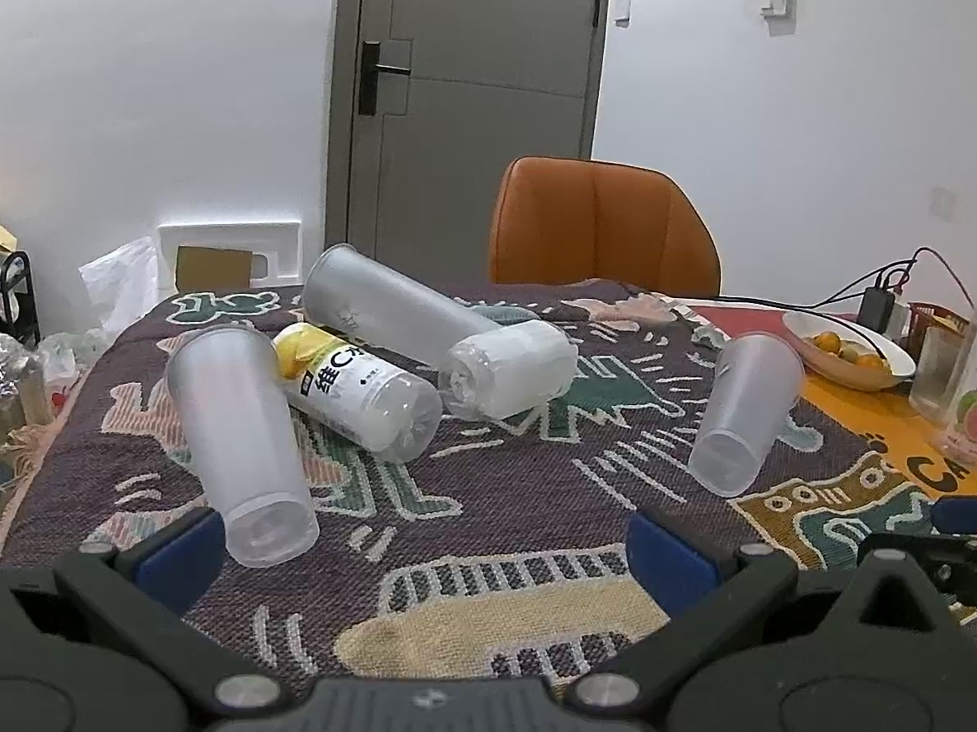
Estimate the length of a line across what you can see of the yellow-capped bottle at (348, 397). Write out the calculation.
True span ≈ 5.8 cm
Edges: (332, 428), (371, 354)
Span in the image = √((371 − 332)² + (428 − 354)²) = 84 px
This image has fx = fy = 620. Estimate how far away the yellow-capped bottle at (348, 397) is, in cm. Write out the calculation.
Distance from the camera = focal length × true span / span in the image = 620 × 5.8 / 84 = 42.8 cm
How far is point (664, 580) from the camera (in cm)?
11.8
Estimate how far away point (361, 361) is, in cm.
42.6
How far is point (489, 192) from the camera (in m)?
1.97
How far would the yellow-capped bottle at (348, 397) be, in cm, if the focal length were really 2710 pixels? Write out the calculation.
Distance from the camera = focal length × true span / span in the image = 2710 × 5.8 / 84 = 187.1 cm
